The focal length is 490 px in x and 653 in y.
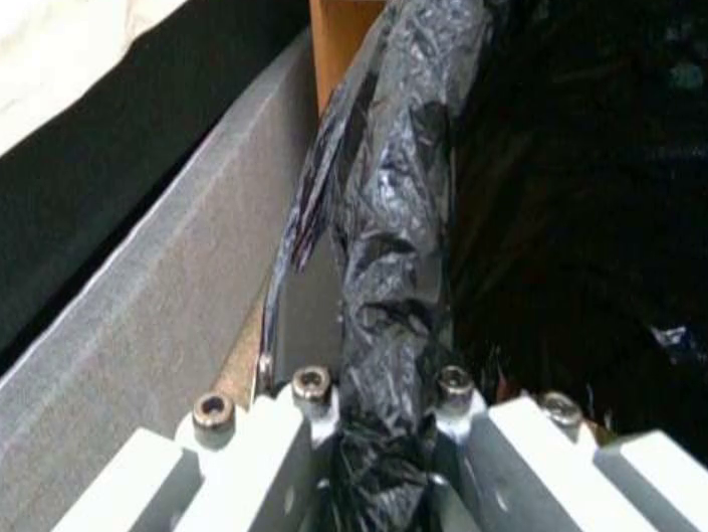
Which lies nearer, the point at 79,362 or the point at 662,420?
the point at 662,420

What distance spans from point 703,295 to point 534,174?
0.274ft

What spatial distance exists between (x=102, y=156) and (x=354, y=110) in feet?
1.273

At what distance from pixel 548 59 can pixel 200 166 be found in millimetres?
454

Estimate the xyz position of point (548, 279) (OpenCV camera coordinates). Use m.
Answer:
(0.089, 0.005, 0.235)

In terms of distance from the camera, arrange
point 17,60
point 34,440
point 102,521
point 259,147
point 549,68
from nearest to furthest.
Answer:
point 102,521
point 549,68
point 17,60
point 34,440
point 259,147

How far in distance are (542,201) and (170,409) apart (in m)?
0.426

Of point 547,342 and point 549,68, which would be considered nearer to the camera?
point 549,68

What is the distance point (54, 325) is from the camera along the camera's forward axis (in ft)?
1.320

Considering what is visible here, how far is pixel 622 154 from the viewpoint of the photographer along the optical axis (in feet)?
0.697

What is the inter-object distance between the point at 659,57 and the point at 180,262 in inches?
17.13

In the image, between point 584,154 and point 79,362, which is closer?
point 584,154

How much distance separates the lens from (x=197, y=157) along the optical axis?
569mm

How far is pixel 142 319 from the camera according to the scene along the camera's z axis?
458mm

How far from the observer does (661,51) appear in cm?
18.9

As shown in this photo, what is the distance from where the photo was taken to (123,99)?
17.75 inches

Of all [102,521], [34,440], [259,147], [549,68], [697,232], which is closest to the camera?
[102,521]

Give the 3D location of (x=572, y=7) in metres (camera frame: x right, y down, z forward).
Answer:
(0.073, -0.065, 0.171)

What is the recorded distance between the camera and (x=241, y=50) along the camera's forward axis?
63.7cm

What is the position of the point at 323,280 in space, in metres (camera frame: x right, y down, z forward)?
(-0.007, 0.003, 0.118)

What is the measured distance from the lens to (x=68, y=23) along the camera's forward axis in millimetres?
313

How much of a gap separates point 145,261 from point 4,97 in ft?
0.660

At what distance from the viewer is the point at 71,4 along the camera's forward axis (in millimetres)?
311
